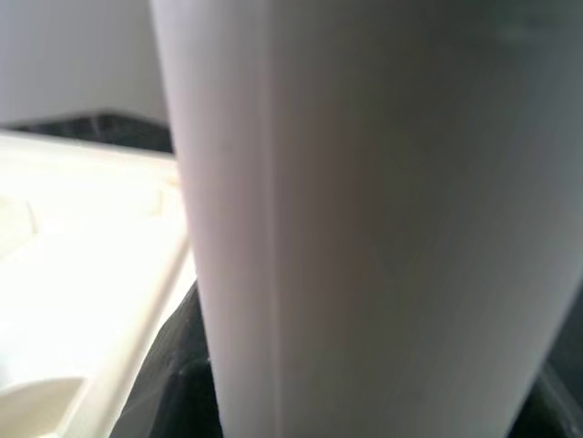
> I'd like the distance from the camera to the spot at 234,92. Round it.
5 cm
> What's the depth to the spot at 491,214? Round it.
5 cm
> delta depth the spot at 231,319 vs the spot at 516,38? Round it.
2 cm
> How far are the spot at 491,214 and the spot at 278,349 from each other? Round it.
4 cm
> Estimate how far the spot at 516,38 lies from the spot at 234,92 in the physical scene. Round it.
3 cm
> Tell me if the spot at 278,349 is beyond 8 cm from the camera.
no
